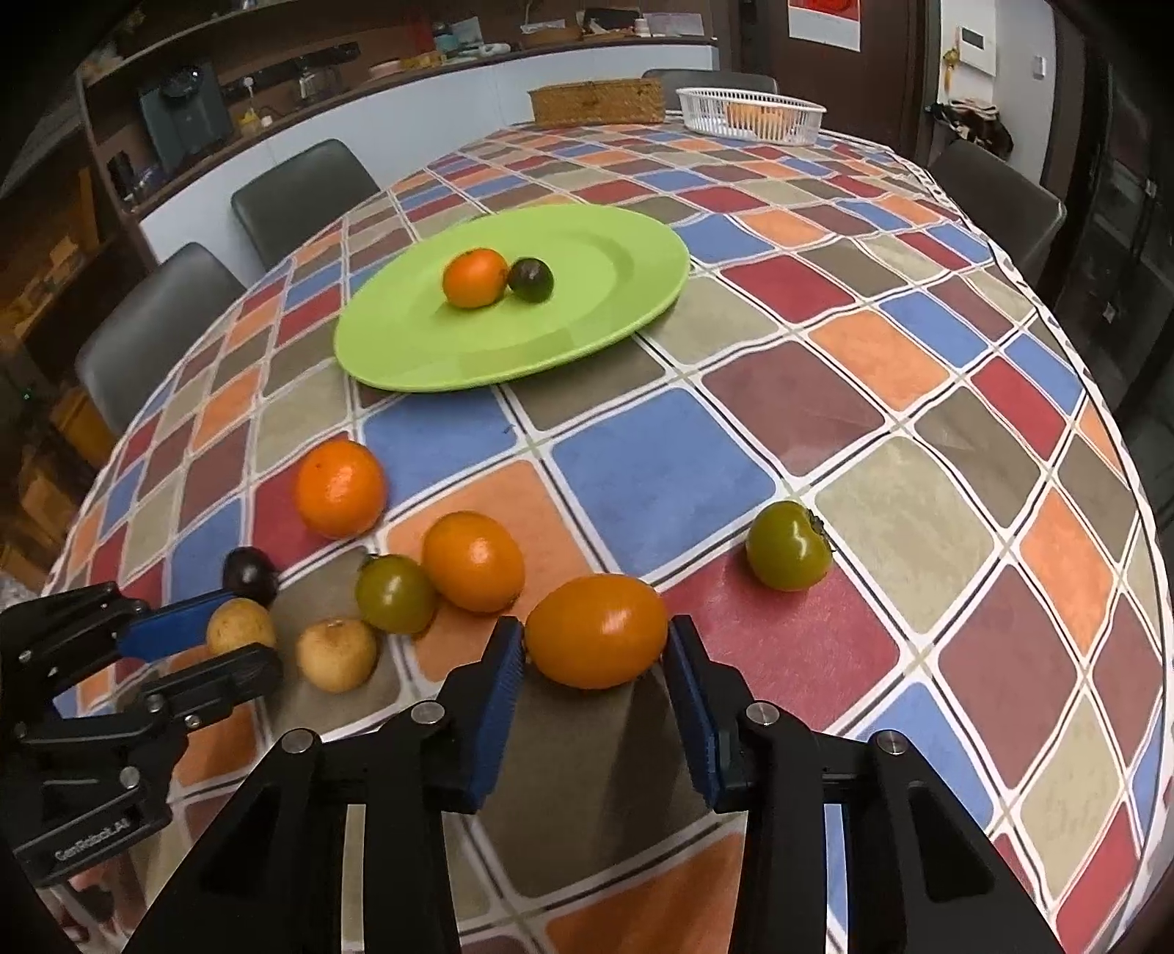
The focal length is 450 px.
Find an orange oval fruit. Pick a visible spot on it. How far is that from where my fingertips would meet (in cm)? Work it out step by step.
Where the fingertips would meet: pixel (597, 630), depth ≈ 12.9 cm
Orange oval fruit: pixel (601, 627), depth ≈ 10.8 cm
Ahead = object depth - fingertip depth = 10.8 - 12.9 = -2.1 cm
Right of the fingertips ≈ 0.1 cm
Down from the fingertips ≈ -0.7 cm
Distance = sqrt(ahead^2 + right^2 + down^2) = sqrt((-2.1)^2 + 0.1^2 + (-0.7)^2) = 2.2 cm
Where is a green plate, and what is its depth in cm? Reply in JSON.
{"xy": [621, 266], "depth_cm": 24.8}
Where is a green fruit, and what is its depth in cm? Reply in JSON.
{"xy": [789, 548], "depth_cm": 12.5}
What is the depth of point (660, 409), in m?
0.189
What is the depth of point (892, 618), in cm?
12.8
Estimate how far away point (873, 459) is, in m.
0.163
